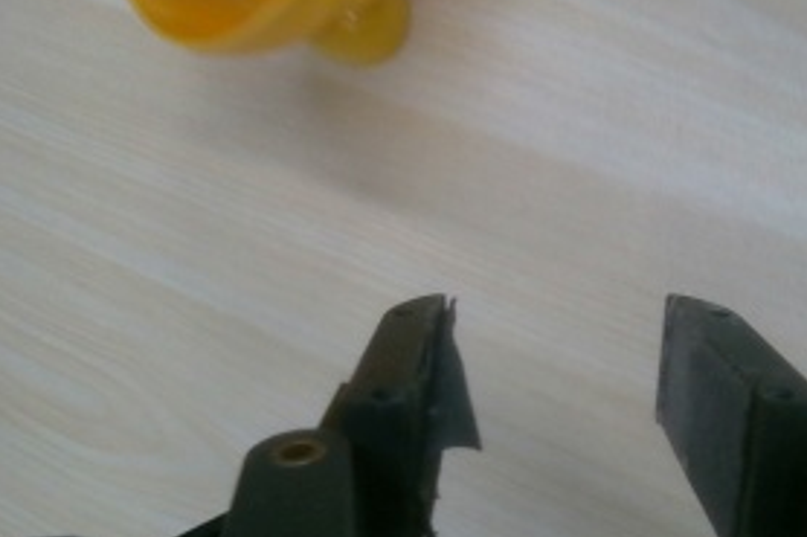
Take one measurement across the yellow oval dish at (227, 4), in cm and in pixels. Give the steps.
True size ≈ 7.1 cm
Opposite edges: (134, 8), (407, 8)
Size in pixels = 407 − 134 = 273 px
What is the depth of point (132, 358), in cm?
20.7
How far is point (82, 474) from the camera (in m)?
0.210
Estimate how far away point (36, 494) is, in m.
0.213
